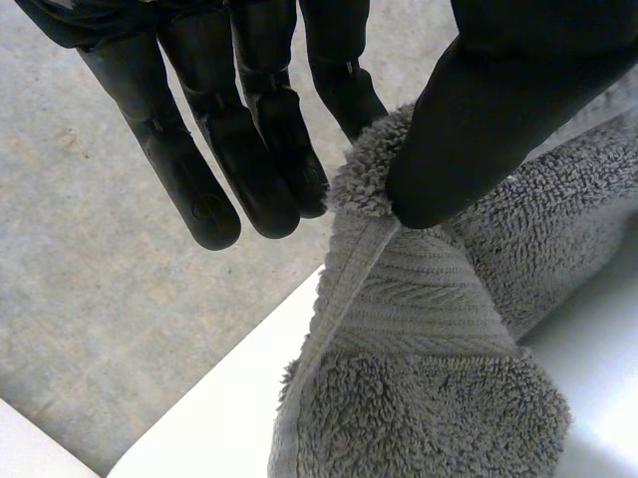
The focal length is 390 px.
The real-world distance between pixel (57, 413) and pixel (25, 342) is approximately 120 millimetres.
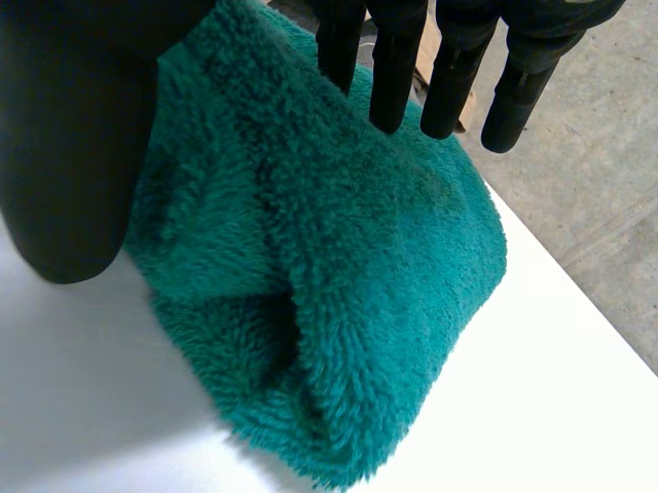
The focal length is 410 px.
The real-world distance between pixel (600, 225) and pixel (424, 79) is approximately 340 millimetres.
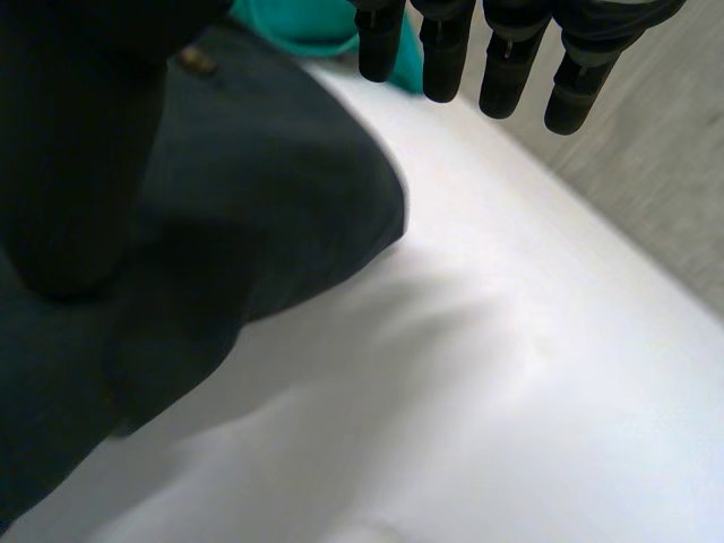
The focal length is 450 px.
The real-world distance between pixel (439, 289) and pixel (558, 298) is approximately 120 millimetres.
